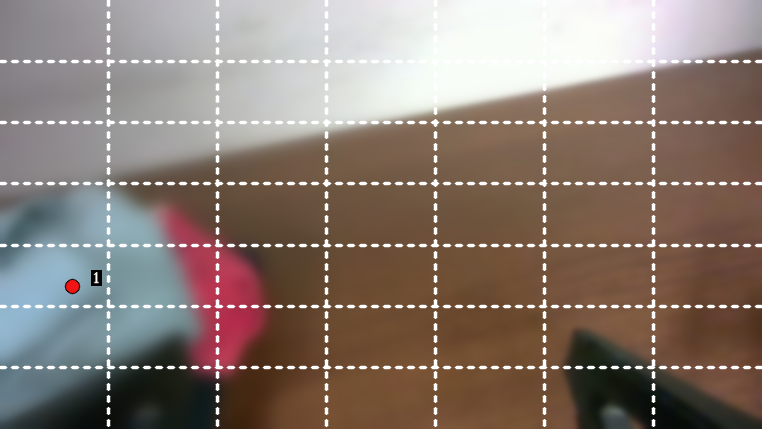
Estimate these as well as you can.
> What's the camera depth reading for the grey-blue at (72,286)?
roughly 17.1 cm
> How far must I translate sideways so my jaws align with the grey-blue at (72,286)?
13.8 cm left
